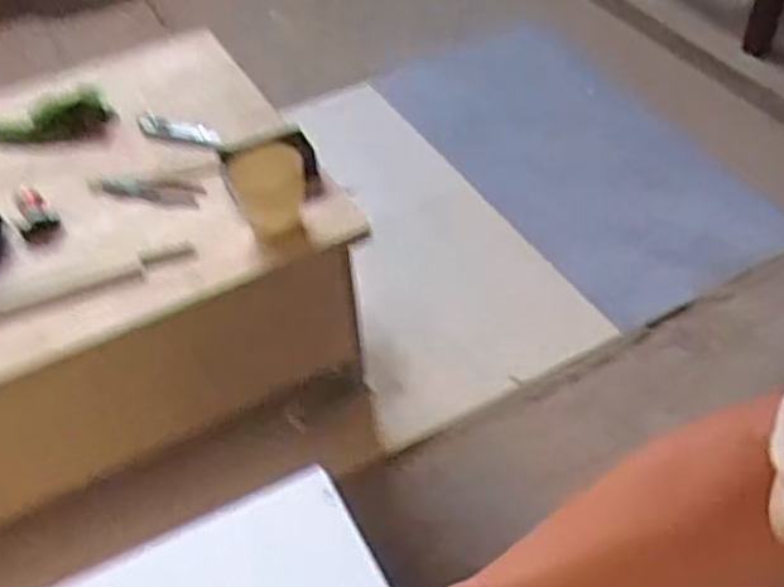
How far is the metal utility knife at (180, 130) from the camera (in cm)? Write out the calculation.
Opposite edges: (137, 124), (222, 141)
Physical size parallel to the image plane: about 17.1 cm
Size in pixels = sqrt((222 - 137)^2 + (141 - 124)^2) = 87 px
Focal length: about 820 px
Distance from the camera = focal length * physical size / size in pixels = 820 * 17.1 / 87 = 161.2 cm
